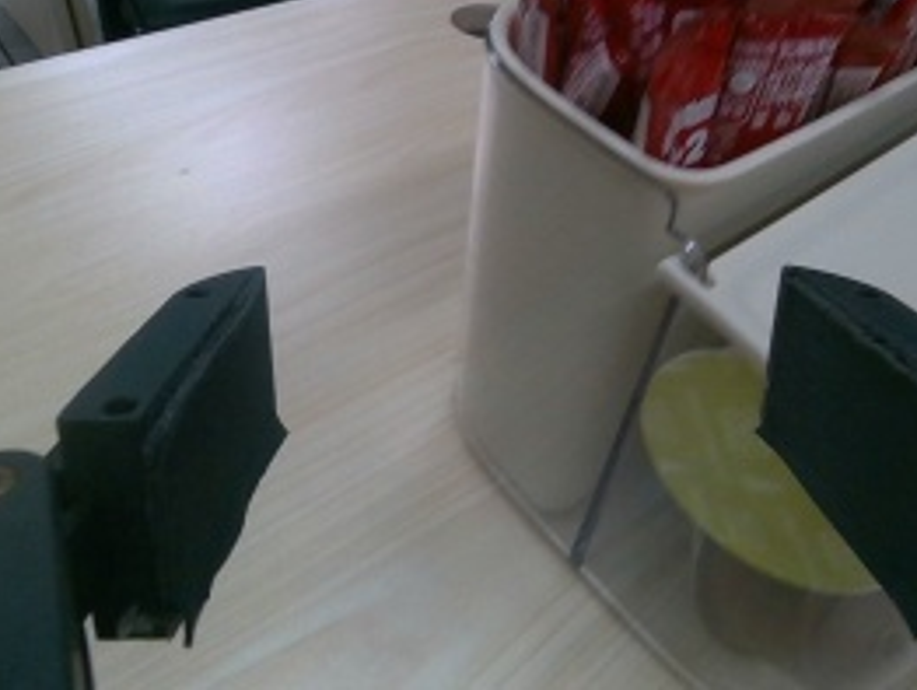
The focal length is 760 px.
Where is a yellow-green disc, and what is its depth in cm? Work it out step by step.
Location: (715, 471)
Edge pixels: (673, 357), (799, 587)
Size in the image = sqrt((799 - 673)^2 + (587 - 357)^2) = 262 px
True size ≈ 5.3 cm
Distance from the camera = focal length * true size / size in the image = 760 * 5.3 / 262 = 15.4 cm
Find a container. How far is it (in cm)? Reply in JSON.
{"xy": [558, 306], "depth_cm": 17.4}
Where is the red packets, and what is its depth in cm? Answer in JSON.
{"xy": [754, 8], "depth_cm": 14.1}
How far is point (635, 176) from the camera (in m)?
0.138
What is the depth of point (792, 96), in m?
0.151
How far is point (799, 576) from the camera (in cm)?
15.0
